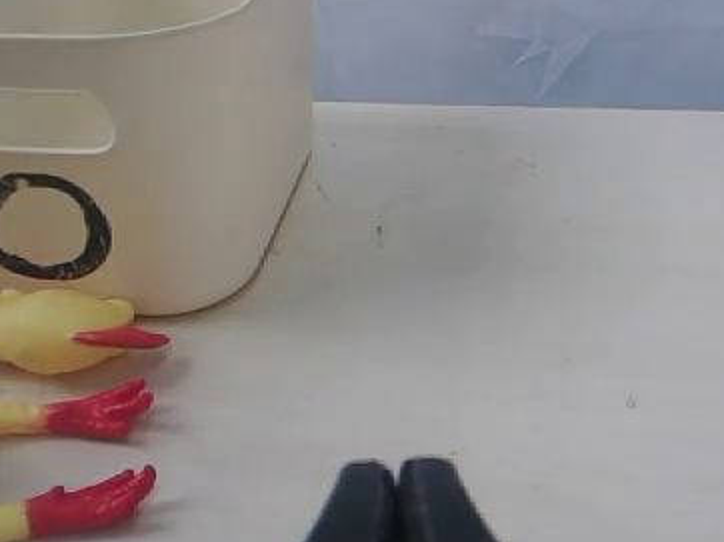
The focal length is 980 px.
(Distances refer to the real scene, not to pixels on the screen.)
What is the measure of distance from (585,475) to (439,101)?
494 millimetres

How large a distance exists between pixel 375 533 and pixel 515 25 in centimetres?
72.0

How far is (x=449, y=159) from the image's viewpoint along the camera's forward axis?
61.9cm

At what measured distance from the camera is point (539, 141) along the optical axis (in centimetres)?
63.6

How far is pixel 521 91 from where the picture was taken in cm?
80.1

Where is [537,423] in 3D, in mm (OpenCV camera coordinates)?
(73, 63, 408)

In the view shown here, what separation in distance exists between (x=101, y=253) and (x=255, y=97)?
101 millimetres

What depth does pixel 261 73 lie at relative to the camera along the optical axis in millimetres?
468

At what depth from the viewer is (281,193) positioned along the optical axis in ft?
1.793

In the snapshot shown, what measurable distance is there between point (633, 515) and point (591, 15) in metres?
0.491

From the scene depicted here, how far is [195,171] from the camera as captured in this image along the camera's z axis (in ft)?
1.439

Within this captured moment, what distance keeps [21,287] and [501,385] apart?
230 millimetres

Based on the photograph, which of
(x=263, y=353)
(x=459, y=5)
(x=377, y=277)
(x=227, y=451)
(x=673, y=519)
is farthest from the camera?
(x=459, y=5)

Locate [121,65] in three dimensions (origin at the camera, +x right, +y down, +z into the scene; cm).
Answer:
(-9.6, -8.2, 39.7)

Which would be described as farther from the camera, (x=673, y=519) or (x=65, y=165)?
(x=65, y=165)

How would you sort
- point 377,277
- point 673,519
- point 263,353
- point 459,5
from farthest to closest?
1. point 459,5
2. point 377,277
3. point 263,353
4. point 673,519

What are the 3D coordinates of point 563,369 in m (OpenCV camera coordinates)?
(0.090, 0.044, 0.438)

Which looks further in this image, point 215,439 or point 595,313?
point 595,313

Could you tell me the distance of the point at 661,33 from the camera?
75.0cm

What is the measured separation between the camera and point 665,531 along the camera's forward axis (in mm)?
357

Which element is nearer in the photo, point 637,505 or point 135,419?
point 637,505

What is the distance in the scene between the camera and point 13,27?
0.566 m

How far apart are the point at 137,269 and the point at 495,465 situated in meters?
0.189
